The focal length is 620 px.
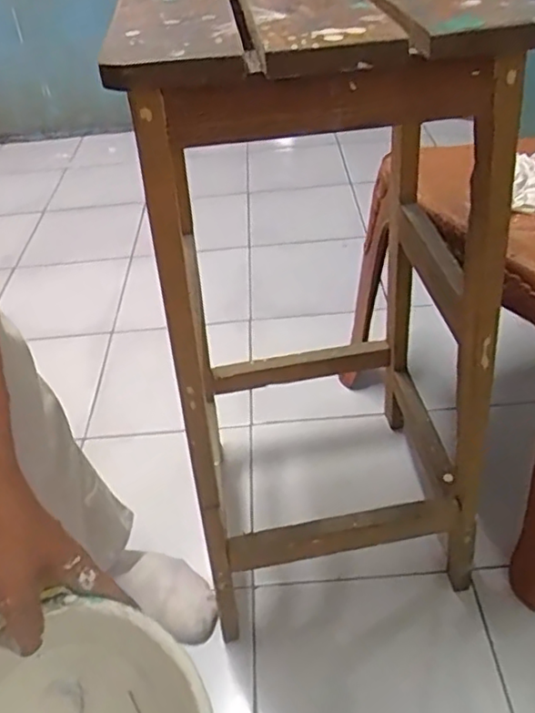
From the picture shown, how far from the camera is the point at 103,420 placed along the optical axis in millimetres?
1234

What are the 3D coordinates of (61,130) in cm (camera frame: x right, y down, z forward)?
(-71.3, -78.1, 210.1)

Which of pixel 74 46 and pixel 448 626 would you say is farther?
pixel 74 46

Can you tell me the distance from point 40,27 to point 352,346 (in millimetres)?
1572

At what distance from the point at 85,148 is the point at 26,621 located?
188.6cm

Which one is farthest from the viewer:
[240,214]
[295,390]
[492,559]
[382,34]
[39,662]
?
[240,214]

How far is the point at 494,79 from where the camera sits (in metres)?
0.418

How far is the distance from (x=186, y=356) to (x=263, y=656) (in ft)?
1.529

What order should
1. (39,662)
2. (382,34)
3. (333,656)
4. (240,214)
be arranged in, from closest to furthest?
(382,34)
(39,662)
(333,656)
(240,214)

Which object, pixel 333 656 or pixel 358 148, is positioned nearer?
pixel 333 656

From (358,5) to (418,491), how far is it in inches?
29.58

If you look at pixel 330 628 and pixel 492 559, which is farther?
pixel 492 559

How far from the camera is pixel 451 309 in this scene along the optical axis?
621 mm

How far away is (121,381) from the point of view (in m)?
1.273

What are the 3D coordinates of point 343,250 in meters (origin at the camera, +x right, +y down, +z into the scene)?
(0.192, -0.267, 1.542)

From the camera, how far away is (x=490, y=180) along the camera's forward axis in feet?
1.564

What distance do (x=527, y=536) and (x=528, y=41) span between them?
0.623 meters

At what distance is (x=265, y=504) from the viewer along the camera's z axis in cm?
95.3

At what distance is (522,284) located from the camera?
0.672m

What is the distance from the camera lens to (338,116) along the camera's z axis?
437 mm

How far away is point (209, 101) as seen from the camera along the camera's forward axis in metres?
0.393

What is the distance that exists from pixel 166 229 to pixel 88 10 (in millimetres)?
1749

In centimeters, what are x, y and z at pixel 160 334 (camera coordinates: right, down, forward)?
(-22.7, -4.7, 131.2)
